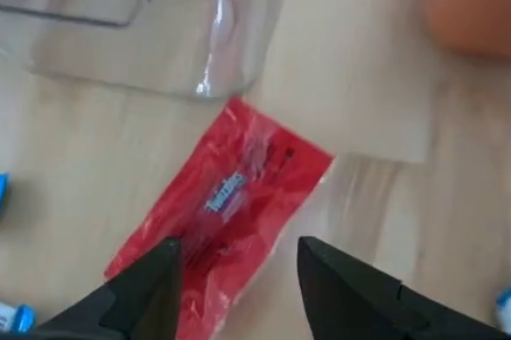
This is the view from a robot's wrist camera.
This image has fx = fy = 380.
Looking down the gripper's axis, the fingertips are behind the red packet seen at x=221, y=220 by 72 mm.
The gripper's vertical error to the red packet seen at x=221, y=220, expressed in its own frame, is 24 mm down.
